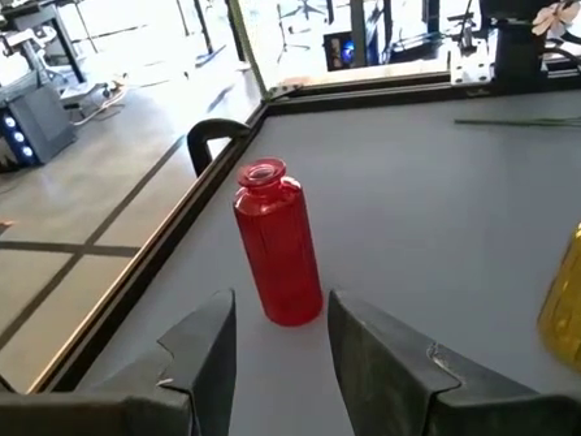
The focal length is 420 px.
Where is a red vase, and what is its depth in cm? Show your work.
Position in the image: (269, 201)
Edge pixels: (245, 250), (310, 234)
Apparent size = sqrt((310 - 245)**2 + (250 - 234)**2) = 67 px
Physical size ~ 4.9 cm
Distance from the camera = focal length * physical size / apparent size = 420 * 4.9 / 67 = 30.7 cm
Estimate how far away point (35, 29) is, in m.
3.46
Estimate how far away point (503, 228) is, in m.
0.38
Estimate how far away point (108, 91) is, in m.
4.05
